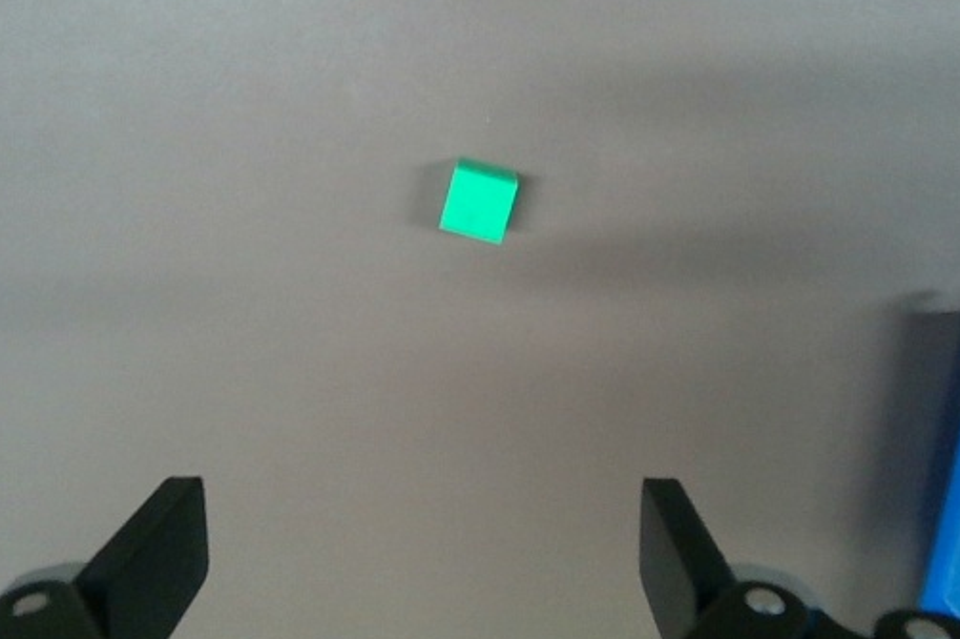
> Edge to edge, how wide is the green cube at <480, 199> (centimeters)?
3.5 cm
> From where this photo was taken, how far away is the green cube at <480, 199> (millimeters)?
396 mm
